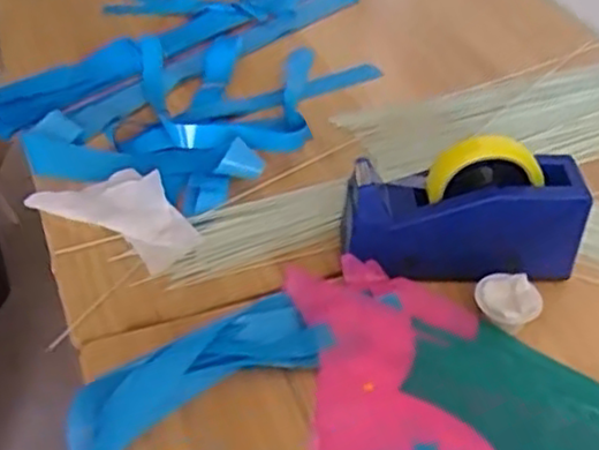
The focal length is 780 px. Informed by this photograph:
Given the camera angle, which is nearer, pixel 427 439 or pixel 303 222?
pixel 427 439

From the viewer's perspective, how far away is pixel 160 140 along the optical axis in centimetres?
85.4

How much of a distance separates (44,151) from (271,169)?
264 mm

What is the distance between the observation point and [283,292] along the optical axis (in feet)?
2.170

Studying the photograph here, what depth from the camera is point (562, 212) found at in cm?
65.9

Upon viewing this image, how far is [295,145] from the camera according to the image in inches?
33.98

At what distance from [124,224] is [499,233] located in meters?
0.350

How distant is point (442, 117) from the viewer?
92.1 cm

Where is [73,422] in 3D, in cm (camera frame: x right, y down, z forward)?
(-17.5, 15.3, 59.7)

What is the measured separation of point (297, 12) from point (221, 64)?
18.3 centimetres

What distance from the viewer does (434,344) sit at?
2.054 ft

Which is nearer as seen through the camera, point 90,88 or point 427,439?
point 427,439

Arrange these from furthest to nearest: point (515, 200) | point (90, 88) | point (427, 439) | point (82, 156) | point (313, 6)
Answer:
point (313, 6) → point (90, 88) → point (82, 156) → point (515, 200) → point (427, 439)

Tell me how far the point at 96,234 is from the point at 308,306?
22.9 centimetres

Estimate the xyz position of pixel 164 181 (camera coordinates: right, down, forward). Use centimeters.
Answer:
(-14.2, -4.5, 81.2)

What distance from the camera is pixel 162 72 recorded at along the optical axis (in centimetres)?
96.9

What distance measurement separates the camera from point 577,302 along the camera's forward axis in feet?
2.280

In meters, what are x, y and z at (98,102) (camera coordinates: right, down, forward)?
(-0.248, -0.151, 0.951)

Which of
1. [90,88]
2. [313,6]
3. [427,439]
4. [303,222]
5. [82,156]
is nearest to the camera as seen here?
[427,439]

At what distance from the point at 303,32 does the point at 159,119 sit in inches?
11.46

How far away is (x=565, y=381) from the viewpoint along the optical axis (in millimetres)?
622

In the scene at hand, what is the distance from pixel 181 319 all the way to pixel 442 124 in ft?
1.355
